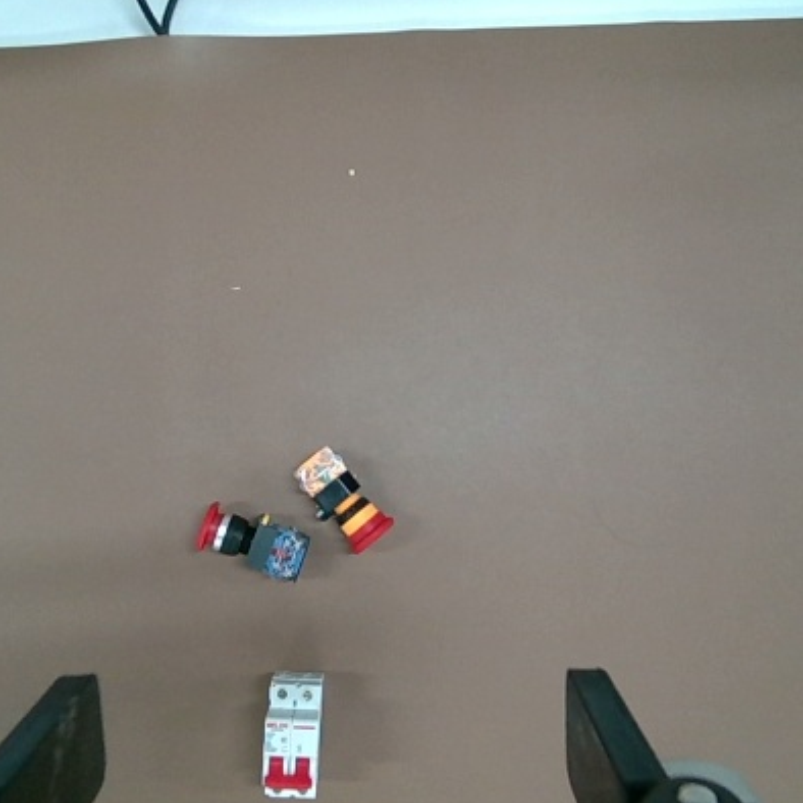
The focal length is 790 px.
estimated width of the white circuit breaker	3.5cm
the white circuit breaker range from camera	52.3cm
